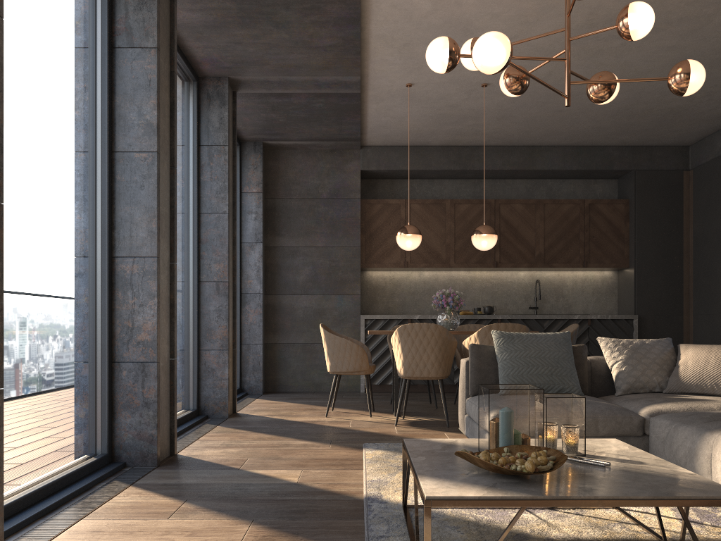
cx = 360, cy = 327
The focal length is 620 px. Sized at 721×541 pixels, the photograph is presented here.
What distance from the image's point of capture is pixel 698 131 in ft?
23.5

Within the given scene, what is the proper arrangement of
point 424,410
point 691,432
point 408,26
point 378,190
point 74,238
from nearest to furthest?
point 691,432, point 74,238, point 408,26, point 424,410, point 378,190

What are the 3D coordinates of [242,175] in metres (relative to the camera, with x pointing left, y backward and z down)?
(1.40, -7.38, -1.80)

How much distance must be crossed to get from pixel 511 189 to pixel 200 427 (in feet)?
17.4

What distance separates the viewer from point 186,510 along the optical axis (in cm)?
272

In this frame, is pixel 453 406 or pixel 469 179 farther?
pixel 469 179

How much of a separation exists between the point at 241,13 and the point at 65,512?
11.4 feet

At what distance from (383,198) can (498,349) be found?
15.0 ft

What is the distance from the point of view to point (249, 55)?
16.5ft

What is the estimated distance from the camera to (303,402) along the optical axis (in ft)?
21.8

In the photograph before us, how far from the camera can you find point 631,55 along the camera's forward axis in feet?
16.9

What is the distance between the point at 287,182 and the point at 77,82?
4576 mm

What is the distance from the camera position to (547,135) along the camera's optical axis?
7311mm

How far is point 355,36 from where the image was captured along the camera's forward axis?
4.71 m

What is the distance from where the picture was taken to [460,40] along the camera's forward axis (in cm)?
489

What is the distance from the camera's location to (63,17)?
3.05 meters

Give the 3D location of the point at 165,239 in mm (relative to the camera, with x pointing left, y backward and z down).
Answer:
(1192, -3808, -541)

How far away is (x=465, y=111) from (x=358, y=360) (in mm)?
2956

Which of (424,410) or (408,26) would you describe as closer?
(408,26)

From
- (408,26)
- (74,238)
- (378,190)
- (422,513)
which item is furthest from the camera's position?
(378,190)

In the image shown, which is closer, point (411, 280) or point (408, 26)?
point (408, 26)

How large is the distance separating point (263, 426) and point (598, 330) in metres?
4.60

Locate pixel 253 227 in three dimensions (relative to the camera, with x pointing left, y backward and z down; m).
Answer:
(1.27, -7.38, -1.19)
